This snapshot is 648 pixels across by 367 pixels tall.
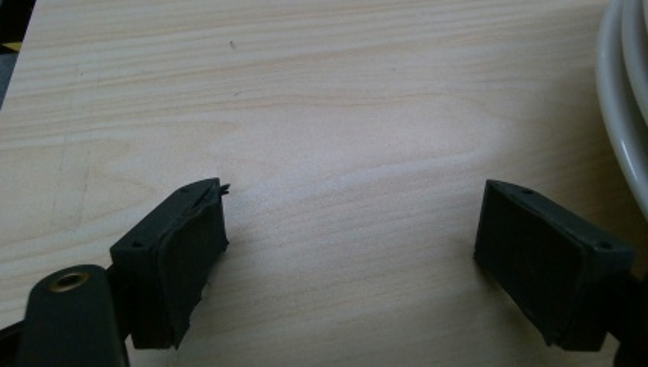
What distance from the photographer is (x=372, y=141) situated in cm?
12.2

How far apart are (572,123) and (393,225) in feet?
0.276

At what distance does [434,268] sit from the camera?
0.100 m

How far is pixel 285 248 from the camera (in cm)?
10.3

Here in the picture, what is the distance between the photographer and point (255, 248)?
0.337 feet

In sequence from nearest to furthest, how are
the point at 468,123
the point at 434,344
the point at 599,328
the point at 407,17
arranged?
1. the point at 599,328
2. the point at 434,344
3. the point at 468,123
4. the point at 407,17

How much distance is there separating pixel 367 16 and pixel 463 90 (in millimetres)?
60

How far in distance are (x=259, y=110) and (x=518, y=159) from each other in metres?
0.098

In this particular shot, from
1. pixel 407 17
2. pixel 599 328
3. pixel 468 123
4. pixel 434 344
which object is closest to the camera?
pixel 599 328

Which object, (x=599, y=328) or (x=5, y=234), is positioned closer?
(x=599, y=328)

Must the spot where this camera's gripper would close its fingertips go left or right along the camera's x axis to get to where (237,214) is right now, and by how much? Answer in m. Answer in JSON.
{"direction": "left", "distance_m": 0.038}

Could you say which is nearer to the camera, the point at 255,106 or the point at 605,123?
the point at 605,123

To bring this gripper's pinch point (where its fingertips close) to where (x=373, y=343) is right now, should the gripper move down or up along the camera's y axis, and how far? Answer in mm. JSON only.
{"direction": "down", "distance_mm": 36}

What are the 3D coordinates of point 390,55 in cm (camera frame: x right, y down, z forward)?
(2.9, -5.5, 14.3)

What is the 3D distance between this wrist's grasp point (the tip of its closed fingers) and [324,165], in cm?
1.7

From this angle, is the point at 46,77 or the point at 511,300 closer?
the point at 511,300

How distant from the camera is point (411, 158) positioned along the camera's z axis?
11.8 centimetres

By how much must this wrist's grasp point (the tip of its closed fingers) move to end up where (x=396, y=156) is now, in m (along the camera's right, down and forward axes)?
(0.016, -0.017, 0.005)

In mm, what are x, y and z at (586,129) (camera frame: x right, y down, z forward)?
(100, -21, 125)

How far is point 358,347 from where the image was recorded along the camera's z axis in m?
0.089

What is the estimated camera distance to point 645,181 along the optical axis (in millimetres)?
71

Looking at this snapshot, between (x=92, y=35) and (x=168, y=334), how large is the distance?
14.9 cm

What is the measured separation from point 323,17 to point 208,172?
93mm

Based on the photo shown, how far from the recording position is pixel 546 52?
145mm

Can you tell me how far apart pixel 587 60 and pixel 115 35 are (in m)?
0.210

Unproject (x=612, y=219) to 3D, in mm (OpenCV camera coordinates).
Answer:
(94, 12, 107)

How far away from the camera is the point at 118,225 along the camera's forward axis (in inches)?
4.20
